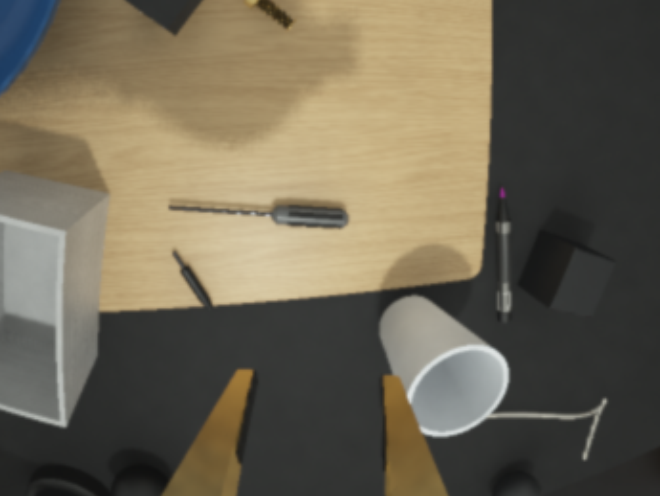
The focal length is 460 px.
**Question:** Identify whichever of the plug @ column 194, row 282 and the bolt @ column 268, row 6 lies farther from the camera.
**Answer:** The plug.

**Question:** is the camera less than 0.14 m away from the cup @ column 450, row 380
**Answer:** No.

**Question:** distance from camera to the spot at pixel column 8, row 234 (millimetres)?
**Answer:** 276 mm.

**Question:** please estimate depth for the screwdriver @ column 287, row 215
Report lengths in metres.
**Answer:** 0.299 m.

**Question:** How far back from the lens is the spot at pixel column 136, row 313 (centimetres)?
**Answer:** 31.9 cm.

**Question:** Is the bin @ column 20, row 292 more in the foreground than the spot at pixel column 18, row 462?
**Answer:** Yes.

